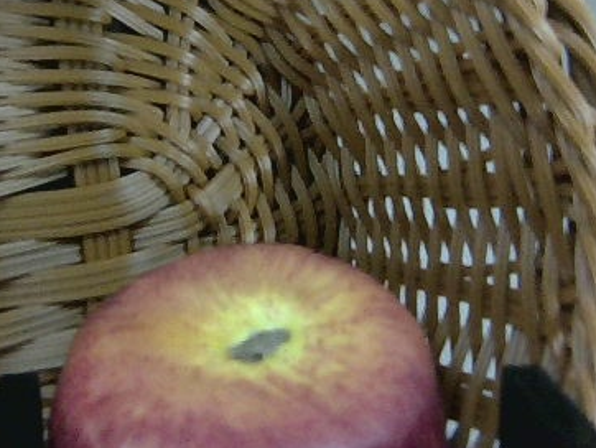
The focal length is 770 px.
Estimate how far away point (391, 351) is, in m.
0.144
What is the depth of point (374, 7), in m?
0.162
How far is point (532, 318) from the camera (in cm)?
15.9
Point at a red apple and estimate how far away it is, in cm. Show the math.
Location: (251, 376)
Edge pixels: (61, 375), (435, 375)
Size in the image = 435 − 61 = 374 px
True size ≈ 7.1 cm
Depth = focal length × true size / size in the image = 770 × 7.1 / 374 = 14.6 cm
